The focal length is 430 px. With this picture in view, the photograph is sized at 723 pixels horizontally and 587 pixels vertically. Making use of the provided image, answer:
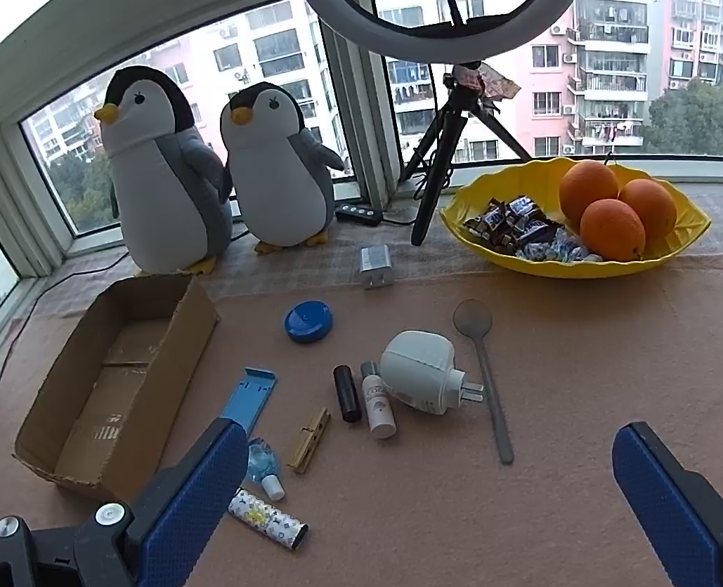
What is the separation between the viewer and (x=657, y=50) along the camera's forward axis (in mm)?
427

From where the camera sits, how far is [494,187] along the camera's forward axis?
1.631 feet

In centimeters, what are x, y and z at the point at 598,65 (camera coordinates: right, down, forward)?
(31.0, -31.7, 46.8)

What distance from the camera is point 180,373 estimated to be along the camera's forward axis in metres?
0.409

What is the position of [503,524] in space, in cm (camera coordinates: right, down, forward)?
(9.2, 15.9, 25.5)

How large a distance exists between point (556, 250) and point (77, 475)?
0.551 m

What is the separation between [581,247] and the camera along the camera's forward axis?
15.88 inches

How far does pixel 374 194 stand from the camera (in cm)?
57.2

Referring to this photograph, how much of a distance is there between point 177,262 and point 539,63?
56.4cm

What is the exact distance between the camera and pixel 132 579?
54mm

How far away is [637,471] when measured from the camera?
8.1 cm

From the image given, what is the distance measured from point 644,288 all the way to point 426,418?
0.855ft

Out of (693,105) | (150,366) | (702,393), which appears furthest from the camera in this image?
(693,105)

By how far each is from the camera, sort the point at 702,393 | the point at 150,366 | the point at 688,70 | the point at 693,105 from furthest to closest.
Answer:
the point at 693,105 → the point at 688,70 → the point at 150,366 → the point at 702,393

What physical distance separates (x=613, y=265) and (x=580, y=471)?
18.9 centimetres

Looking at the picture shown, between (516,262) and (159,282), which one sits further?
(159,282)

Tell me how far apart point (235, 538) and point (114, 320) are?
1.141ft

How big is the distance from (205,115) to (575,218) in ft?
1.718

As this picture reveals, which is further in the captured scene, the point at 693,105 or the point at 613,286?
the point at 693,105

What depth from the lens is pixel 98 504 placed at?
33.3 cm

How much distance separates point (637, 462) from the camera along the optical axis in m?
0.081

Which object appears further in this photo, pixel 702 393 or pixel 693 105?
pixel 693 105

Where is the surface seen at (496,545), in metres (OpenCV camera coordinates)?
(0.085, 0.170, 0.246)
